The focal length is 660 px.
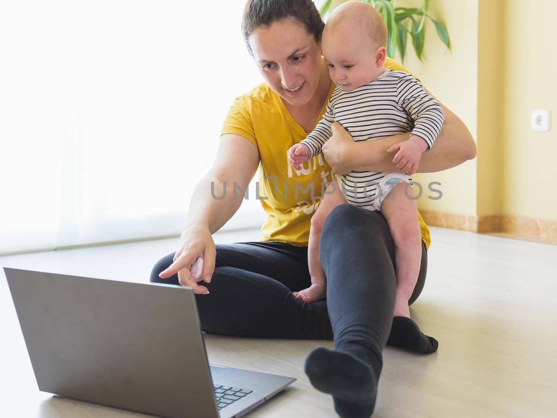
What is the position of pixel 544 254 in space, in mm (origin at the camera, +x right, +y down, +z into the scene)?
(1112, 192, 2714)

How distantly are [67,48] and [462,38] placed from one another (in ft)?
6.28

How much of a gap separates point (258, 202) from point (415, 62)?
1.18 metres

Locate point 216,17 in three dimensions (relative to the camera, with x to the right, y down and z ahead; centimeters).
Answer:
(-32, -98, 340)

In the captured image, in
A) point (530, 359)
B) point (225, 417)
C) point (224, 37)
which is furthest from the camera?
point (224, 37)

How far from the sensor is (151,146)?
328 cm

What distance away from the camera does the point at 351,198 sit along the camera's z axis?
155cm

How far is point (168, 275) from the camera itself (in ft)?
4.23

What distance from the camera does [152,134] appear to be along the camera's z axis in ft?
10.8

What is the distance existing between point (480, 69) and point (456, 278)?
4.69 ft

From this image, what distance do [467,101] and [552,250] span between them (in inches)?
35.8

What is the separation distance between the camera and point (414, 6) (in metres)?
3.59

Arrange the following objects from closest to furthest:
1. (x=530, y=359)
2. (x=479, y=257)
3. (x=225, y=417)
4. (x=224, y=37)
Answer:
(x=225, y=417)
(x=530, y=359)
(x=479, y=257)
(x=224, y=37)

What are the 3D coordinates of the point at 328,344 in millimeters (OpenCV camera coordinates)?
(118, 317, 1556)

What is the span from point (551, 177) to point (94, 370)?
2537mm

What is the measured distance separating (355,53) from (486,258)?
4.70 ft

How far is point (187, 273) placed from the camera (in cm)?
127

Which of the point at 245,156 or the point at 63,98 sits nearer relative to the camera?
the point at 245,156

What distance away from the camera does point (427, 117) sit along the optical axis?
4.87 ft

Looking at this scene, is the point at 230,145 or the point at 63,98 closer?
the point at 230,145

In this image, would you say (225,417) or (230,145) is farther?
(230,145)

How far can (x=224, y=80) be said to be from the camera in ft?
11.3

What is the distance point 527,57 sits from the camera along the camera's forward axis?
3.16 meters
